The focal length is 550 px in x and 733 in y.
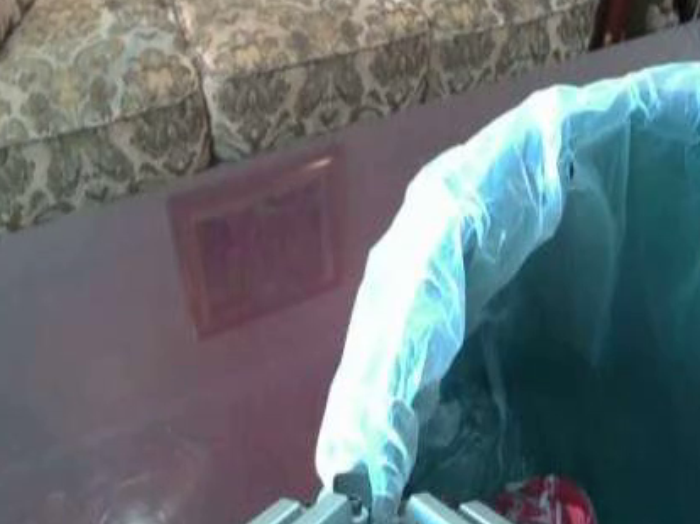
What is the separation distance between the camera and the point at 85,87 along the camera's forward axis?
3.640ft

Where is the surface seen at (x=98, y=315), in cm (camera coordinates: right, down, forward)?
(-31.0, 4.9, 67.0)

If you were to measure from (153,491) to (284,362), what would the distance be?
173mm

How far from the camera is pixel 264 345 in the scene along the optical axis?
2.071ft

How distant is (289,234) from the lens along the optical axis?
0.761m

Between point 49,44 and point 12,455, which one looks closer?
point 12,455

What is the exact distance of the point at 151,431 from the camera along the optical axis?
55.9 cm

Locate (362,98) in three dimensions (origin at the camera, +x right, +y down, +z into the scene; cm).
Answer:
(3.0, -28.4, 129.4)

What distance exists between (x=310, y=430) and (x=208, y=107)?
2.552 ft

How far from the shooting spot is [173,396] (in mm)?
588

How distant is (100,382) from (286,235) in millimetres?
278

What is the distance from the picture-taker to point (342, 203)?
2.642 ft

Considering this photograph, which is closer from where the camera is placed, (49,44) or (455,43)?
(49,44)

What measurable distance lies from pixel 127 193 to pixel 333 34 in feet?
1.702

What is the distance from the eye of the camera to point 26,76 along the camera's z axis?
1.112 meters

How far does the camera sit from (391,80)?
130.9cm

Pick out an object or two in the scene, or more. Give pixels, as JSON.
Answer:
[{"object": "crushed red can", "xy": [550, 514]}]

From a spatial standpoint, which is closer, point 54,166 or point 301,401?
point 301,401
